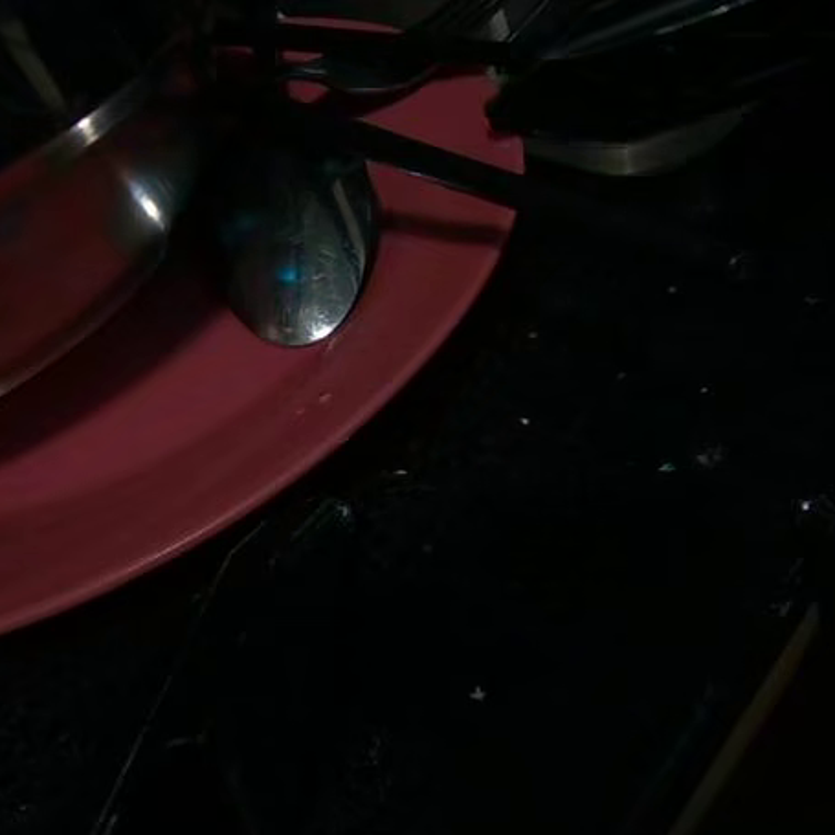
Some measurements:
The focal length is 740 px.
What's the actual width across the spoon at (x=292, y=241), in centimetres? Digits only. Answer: 3.7
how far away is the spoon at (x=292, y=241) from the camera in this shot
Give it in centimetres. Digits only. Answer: 16.4
